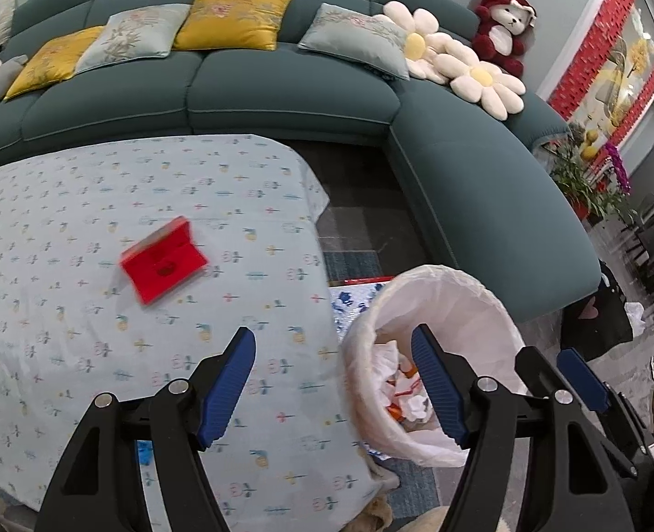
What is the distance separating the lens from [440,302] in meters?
0.40

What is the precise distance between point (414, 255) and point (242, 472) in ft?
2.98

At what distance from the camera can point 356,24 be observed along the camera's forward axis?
79.3 centimetres

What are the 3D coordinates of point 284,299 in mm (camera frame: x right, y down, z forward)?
(-46, 36, 306)

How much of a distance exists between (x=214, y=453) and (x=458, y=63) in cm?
158.0

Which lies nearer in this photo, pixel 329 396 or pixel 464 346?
pixel 329 396

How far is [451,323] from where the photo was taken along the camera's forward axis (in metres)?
0.41

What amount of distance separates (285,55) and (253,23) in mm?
200

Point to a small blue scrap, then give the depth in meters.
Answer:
(145, 452), 0.180 meters

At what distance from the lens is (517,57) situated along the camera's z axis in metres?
1.11

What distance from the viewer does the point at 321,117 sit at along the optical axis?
818 millimetres

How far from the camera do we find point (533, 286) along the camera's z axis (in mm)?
530

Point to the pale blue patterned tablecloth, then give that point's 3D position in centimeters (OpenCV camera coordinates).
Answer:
(101, 213), at (-31.5, -6.9, 29.8)

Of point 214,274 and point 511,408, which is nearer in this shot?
point 511,408

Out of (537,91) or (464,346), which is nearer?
(464,346)

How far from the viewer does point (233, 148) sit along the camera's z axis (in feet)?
1.38

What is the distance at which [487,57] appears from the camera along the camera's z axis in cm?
111.5

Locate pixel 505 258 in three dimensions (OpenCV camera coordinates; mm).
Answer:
(394, -13, 538)

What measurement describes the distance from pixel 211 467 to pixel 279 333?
156 millimetres

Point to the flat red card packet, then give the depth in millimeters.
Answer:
(163, 266), 283 millimeters
